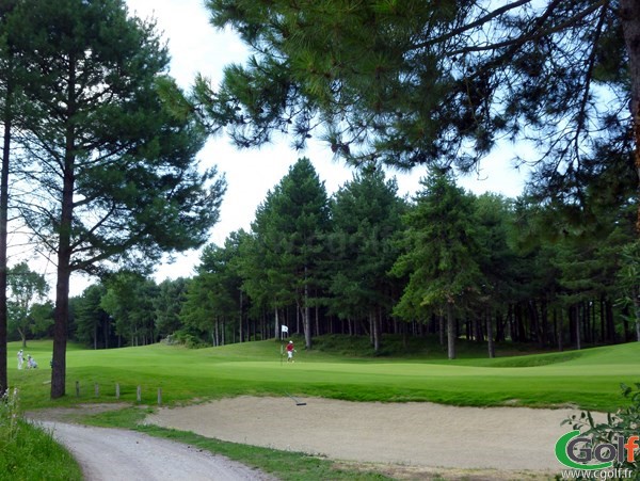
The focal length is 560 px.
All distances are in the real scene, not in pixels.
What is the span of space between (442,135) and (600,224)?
2.98 m

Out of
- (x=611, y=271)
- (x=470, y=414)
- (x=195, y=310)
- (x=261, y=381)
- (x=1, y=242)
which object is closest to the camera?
(x=470, y=414)

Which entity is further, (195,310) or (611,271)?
(195,310)

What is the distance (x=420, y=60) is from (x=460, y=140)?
246cm

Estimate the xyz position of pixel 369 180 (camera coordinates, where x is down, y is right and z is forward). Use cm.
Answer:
(-547, 454, 5153)

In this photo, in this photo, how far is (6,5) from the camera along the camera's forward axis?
18828 mm

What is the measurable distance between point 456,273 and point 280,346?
1992 cm

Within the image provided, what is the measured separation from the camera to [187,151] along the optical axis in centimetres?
2116

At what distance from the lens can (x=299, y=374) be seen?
25.1 m

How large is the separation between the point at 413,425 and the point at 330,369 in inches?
572

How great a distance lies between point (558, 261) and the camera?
149 ft

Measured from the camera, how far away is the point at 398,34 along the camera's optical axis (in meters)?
5.75

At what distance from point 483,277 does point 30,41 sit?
1403 inches

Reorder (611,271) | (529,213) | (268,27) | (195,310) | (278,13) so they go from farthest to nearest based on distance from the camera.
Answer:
1. (195,310)
2. (611,271)
3. (529,213)
4. (268,27)
5. (278,13)

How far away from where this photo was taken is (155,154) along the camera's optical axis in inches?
746

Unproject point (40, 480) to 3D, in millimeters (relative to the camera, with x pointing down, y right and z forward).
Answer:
(2973, -3469, 6973)

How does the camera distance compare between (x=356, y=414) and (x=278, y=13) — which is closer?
(x=278, y=13)

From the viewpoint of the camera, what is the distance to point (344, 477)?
8.72 m

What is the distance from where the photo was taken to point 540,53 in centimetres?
813

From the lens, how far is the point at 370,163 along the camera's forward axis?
29.3 feet

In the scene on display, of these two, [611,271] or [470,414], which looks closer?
[470,414]

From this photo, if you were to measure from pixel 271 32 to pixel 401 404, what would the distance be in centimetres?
1305

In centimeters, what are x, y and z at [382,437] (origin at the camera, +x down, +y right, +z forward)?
(484, 153, 1380)
